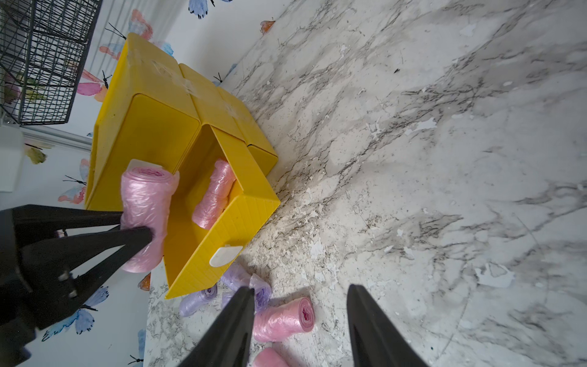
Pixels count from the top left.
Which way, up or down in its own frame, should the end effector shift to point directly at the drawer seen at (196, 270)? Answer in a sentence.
For pointing at the drawer seen at (196, 270), the required vertical shift in the gripper's frame is down.
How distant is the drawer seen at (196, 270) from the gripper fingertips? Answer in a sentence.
The straight-line distance between the gripper tips and the drawer seen at (196, 270) is 8.4 in.
